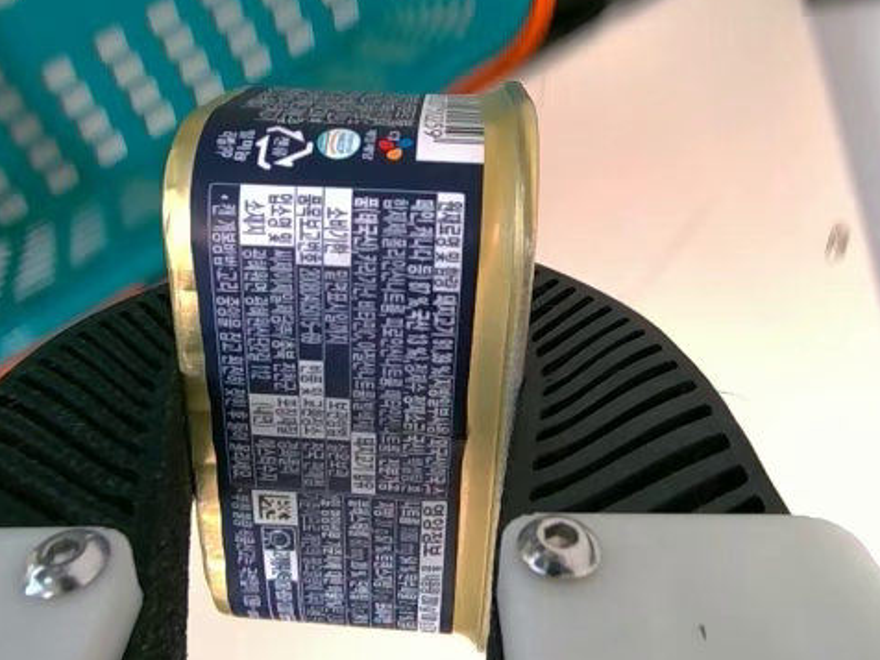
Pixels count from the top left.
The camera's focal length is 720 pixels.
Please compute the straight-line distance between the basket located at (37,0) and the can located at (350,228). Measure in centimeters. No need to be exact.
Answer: 44cm
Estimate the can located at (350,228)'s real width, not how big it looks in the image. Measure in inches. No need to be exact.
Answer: 2in
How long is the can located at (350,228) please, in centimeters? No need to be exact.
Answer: 8cm
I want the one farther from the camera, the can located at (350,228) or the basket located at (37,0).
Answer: the basket
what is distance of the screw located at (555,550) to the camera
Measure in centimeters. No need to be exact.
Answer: 7cm
